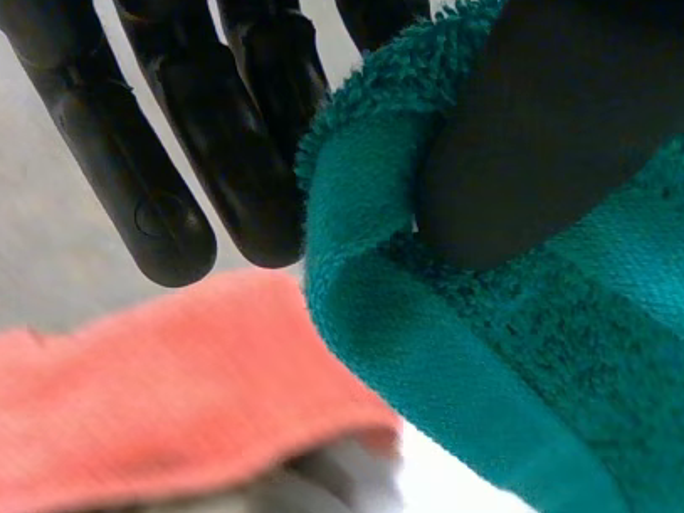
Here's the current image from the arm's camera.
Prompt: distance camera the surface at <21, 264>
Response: 64.2 cm.

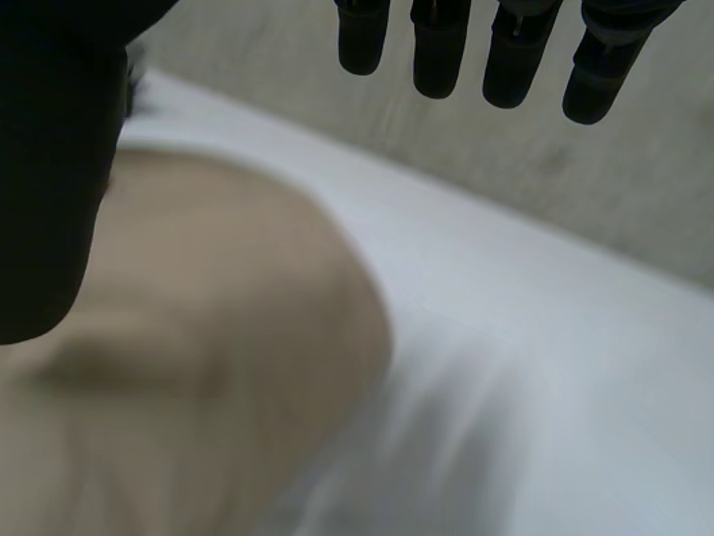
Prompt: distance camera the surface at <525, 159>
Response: 61.2 cm.

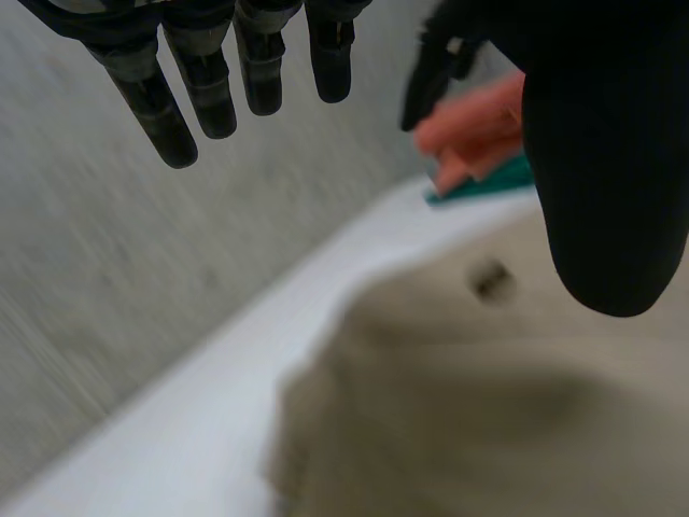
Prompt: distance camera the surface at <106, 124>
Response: 55.3 cm.

